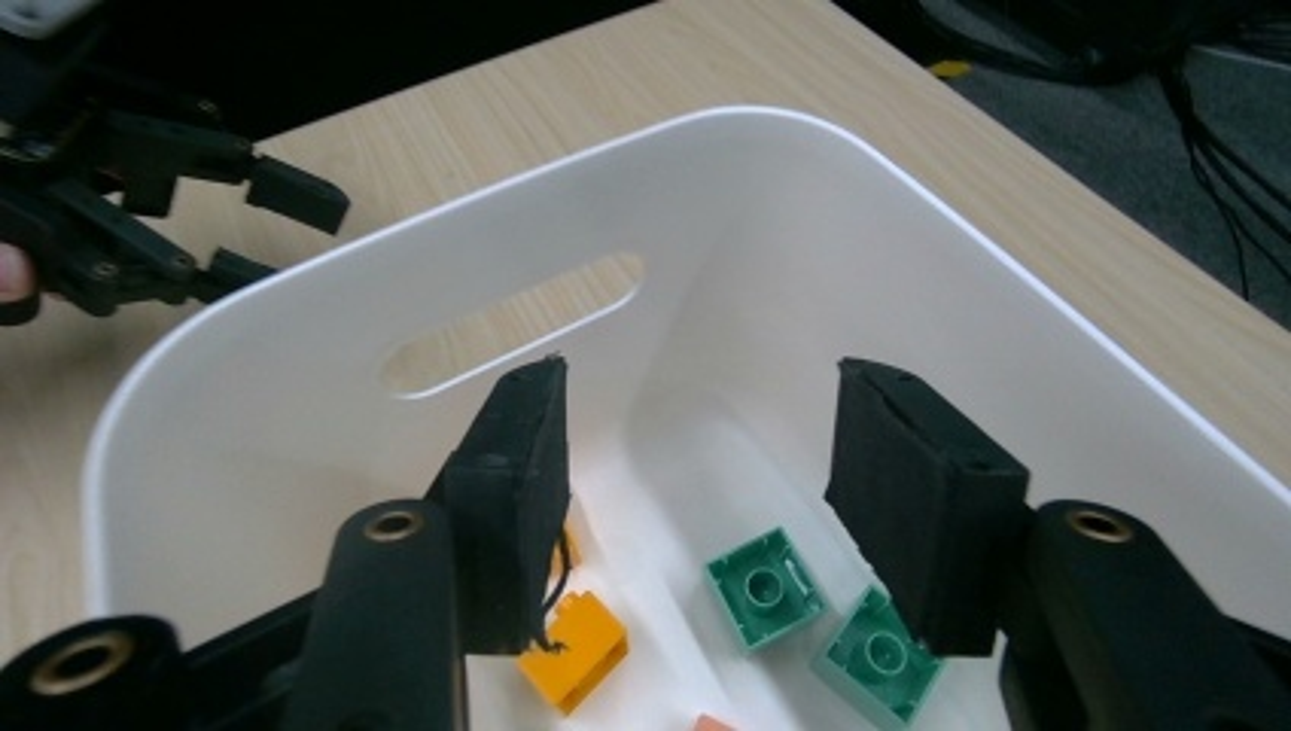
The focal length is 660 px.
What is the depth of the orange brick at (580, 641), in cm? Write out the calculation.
Real size ≈ 3.1 cm
Opposite edges: (535, 686), (611, 611)
Apparent size = sqrt((611 - 535)^2 + (686 - 611)^2) = 107 px
Distance from the camera = focal length * real size / apparent size = 660 * 3.1 / 107 = 19.1 cm
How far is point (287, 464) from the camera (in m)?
0.17
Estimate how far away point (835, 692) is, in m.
0.22
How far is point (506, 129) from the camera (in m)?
0.40
